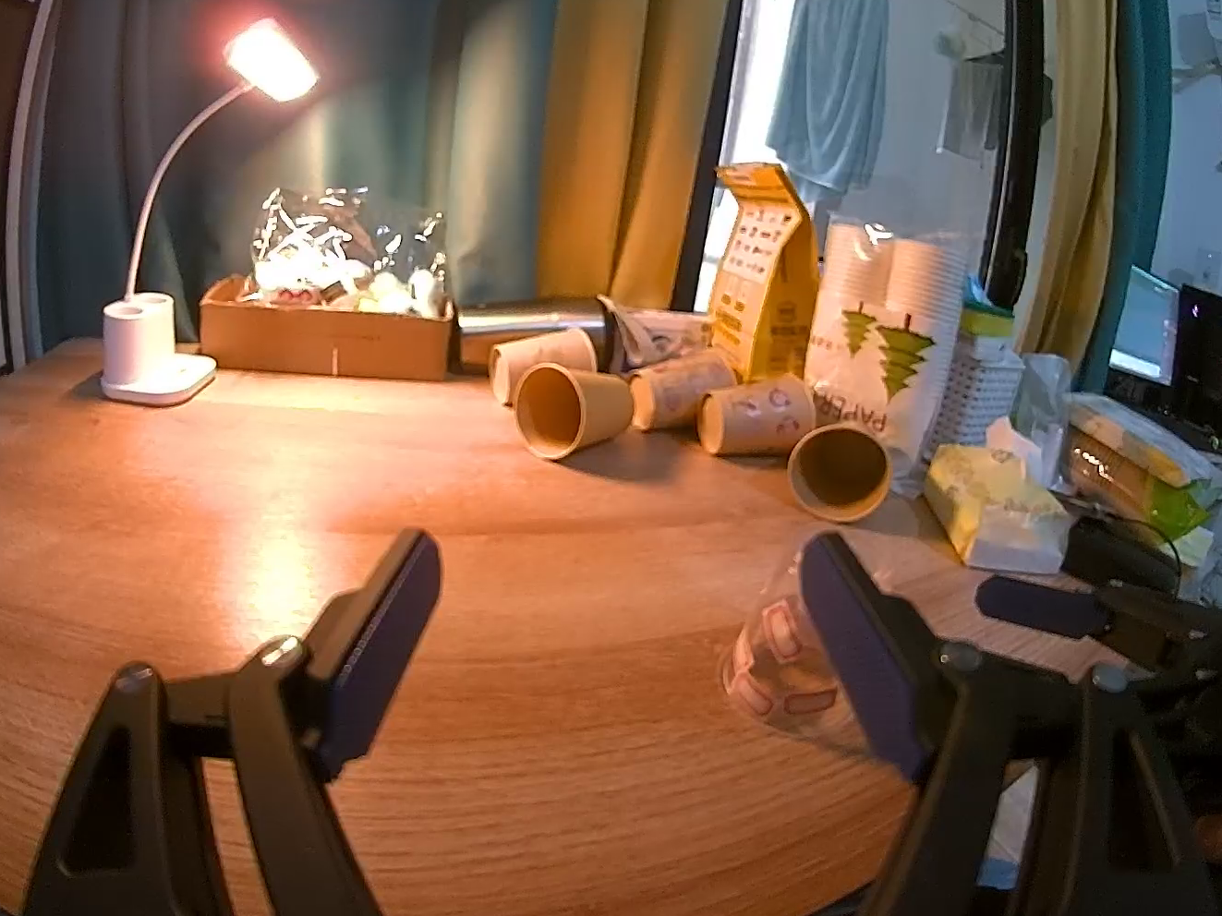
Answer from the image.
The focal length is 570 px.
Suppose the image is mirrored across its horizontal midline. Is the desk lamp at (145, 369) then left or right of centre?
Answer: left
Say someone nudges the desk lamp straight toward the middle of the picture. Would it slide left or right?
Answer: right
